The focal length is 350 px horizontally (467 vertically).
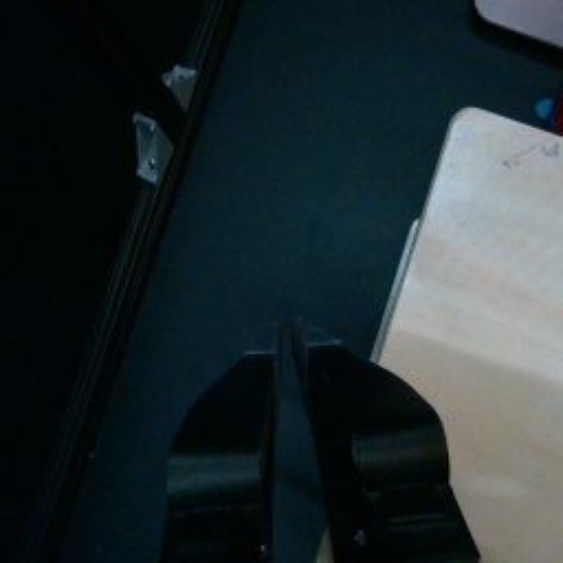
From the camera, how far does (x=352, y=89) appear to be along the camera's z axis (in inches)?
9.99

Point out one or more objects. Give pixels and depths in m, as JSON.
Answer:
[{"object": "board", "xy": [471, 286], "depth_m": 0.127}]

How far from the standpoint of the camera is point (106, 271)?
0.835 ft

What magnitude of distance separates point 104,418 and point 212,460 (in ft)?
0.732

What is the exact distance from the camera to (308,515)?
0.709 feet

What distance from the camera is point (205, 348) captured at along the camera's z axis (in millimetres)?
246

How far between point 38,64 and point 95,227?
0.081 metres

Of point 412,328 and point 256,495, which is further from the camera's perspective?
point 412,328

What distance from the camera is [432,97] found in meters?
0.241

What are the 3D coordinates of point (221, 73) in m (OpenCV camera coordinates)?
(-0.049, -0.127, 0.278)

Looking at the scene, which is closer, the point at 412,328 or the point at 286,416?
the point at 412,328

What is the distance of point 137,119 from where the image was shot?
243 millimetres

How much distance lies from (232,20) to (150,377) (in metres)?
0.224

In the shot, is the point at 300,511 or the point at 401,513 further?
the point at 300,511

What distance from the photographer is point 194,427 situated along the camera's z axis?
7.7cm

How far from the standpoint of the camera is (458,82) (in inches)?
9.40

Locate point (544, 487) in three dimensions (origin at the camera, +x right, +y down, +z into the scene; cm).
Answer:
(8.8, 5.1, 11.3)
